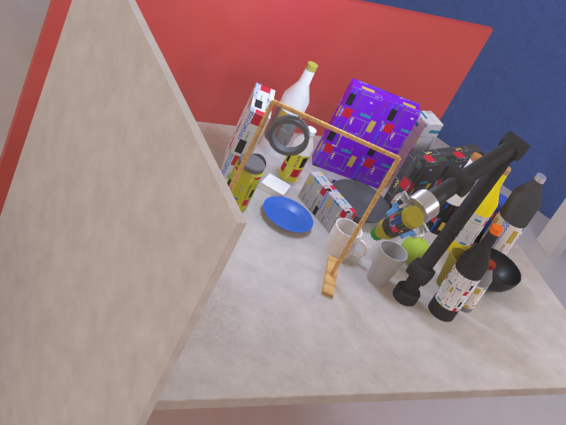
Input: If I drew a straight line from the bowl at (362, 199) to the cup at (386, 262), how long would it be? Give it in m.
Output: 0.38 meters
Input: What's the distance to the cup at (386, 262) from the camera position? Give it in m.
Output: 2.75 meters
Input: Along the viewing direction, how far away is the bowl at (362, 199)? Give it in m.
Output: 3.09 meters
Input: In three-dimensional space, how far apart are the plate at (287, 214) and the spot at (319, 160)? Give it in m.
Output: 0.31 meters
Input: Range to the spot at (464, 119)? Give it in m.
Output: 5.31 meters
